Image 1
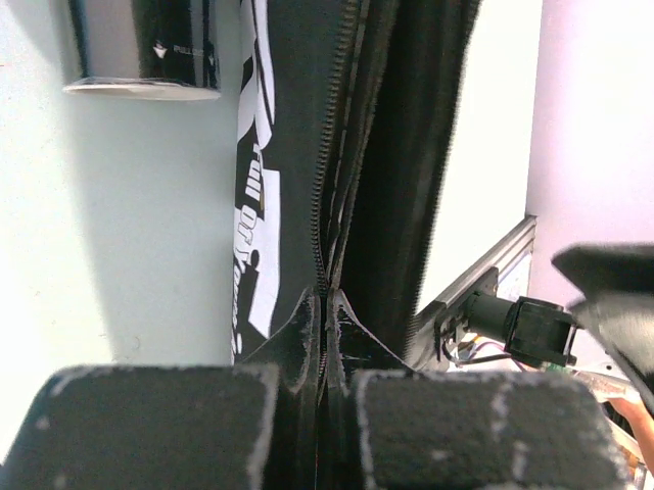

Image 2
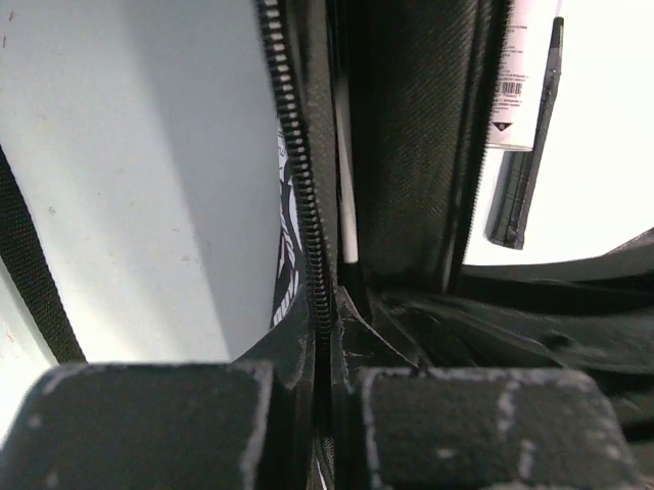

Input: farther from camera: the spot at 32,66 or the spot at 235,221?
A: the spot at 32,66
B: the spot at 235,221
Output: B
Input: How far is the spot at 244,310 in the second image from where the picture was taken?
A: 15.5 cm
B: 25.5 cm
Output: B
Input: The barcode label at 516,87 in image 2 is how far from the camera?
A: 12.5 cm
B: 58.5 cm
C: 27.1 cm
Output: C
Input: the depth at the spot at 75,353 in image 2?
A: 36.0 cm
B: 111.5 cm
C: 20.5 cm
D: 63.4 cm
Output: C
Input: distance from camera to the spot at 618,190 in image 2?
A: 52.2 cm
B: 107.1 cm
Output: A
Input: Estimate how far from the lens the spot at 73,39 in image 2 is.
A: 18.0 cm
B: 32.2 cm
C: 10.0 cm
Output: A
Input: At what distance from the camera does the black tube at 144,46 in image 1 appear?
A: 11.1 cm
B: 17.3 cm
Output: B
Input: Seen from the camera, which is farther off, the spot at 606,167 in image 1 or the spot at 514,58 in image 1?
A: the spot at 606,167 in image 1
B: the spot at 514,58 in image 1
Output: A
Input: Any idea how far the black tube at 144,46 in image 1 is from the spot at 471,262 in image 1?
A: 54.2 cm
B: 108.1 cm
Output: A
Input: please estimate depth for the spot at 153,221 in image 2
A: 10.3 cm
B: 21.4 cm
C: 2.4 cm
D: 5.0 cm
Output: B
